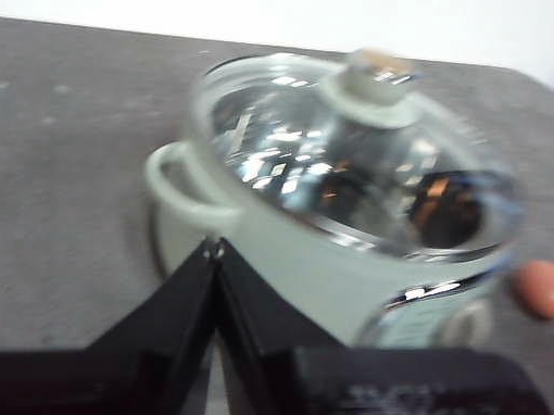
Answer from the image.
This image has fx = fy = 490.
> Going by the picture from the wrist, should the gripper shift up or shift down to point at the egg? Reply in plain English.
It has to go down to point at the egg.
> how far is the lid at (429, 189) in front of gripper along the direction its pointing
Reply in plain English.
About 25.4 centimetres.
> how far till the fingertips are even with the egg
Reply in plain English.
Looks like 26.6 centimetres.
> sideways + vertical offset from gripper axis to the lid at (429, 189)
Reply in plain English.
Aligning the claw with the lid at (429, 189) in the tool frame takes 17.6 centimetres to the right and 9.6 centimetres down.
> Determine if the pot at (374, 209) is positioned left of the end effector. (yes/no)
no
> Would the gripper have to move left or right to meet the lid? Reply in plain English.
Confirmed: right.
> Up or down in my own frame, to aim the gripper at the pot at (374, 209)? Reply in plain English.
In gripper coordinates, the vertical direction toward the pot at (374, 209) is down.
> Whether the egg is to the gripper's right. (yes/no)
yes
